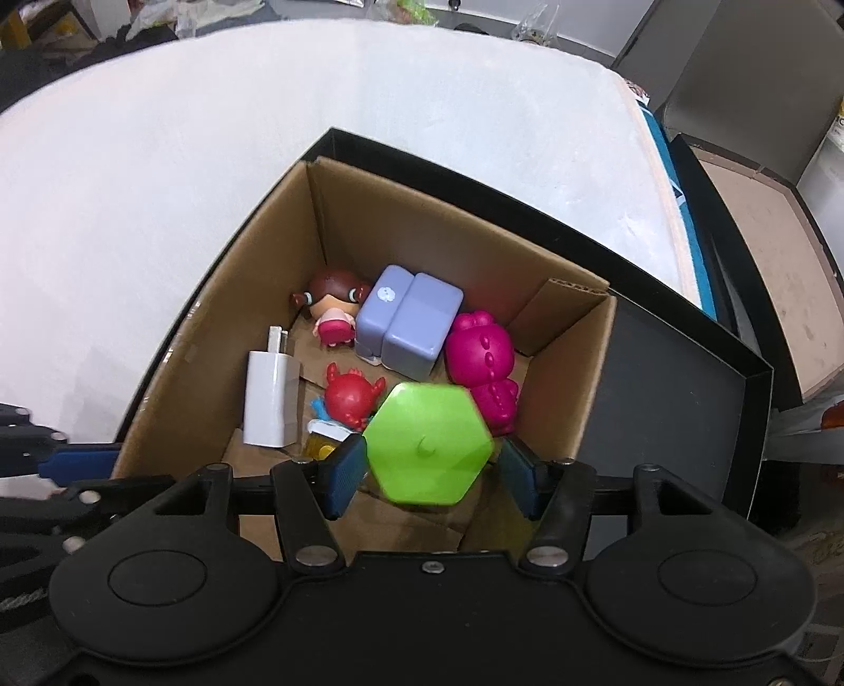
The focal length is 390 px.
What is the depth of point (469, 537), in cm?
20.4
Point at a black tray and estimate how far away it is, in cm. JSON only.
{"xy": [686, 369], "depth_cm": 28.1}
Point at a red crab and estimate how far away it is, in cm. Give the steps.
Location: (350, 398)
Edge pixels: (342, 424), (358, 369)
Size in the image = sqrt((358 - 342)**2 + (424 - 369)**2) = 57 px
Actual size ~ 3.2 cm
Distance = focal length * actual size / size in the image = 390 * 3.2 / 57 = 21.9 cm
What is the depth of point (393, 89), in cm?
32.0
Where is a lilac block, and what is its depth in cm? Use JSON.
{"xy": [409, 327], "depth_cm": 20.0}
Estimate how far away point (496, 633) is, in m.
0.04
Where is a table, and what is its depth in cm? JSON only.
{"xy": [157, 158], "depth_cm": 26.2}
